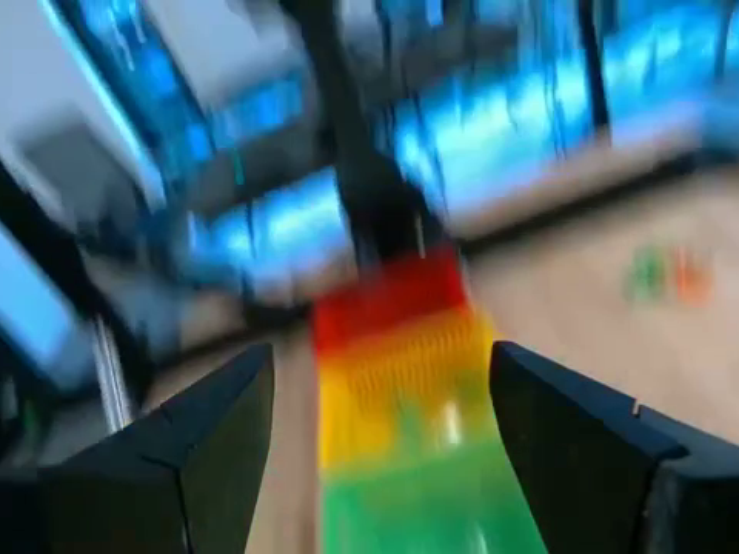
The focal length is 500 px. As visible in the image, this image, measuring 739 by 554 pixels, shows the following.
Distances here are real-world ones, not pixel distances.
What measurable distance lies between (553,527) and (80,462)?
0.072 meters

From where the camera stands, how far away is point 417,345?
17.25 inches

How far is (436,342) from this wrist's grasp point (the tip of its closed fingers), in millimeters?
335

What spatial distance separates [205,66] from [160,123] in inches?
17.33

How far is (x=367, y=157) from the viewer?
0.518 meters

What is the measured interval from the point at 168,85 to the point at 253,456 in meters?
3.271

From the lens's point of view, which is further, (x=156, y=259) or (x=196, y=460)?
(x=156, y=259)

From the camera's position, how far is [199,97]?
2.904 metres

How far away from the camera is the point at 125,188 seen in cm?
246.8

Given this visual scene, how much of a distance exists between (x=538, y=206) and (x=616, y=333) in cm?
21.6

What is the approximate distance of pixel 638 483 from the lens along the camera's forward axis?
63mm

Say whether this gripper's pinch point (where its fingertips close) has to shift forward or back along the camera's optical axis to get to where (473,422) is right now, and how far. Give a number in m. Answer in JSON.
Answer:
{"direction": "forward", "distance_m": 0.291}

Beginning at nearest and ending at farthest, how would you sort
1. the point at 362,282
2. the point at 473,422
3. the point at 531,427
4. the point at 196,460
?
the point at 196,460
the point at 531,427
the point at 473,422
the point at 362,282

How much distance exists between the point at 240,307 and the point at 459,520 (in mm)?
413

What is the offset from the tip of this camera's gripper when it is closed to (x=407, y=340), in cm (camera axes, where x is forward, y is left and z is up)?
(32.8, -2.8, -3.7)

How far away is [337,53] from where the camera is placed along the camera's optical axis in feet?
1.740

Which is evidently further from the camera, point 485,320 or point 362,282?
point 362,282

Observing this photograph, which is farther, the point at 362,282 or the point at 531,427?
the point at 362,282

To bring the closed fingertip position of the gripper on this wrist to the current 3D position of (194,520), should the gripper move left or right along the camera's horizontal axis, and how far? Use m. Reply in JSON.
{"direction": "left", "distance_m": 0.027}

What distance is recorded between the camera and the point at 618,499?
0.066m

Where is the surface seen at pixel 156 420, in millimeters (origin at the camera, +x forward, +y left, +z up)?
(69, 30, -20)

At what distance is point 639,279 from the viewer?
46.4cm

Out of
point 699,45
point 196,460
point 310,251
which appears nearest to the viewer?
point 196,460

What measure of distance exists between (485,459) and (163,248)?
0.410m

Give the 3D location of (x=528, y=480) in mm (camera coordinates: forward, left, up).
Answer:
(90, -28, -36)

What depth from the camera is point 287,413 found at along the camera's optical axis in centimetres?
49.1

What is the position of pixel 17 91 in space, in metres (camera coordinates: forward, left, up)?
(2.847, 2.117, 1.117)
